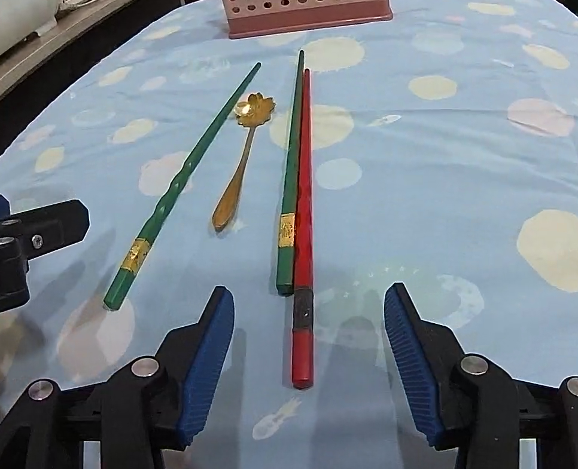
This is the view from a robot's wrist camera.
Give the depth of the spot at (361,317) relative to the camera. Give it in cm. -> The spot at (361,317) sits about 13.8 centimeters away.
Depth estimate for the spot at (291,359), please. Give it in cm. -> 13.3 centimeters from the camera.
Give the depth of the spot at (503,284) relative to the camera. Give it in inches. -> 5.2 inches, roughly.
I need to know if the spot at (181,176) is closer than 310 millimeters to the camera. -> Yes
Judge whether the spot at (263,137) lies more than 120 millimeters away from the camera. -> Yes
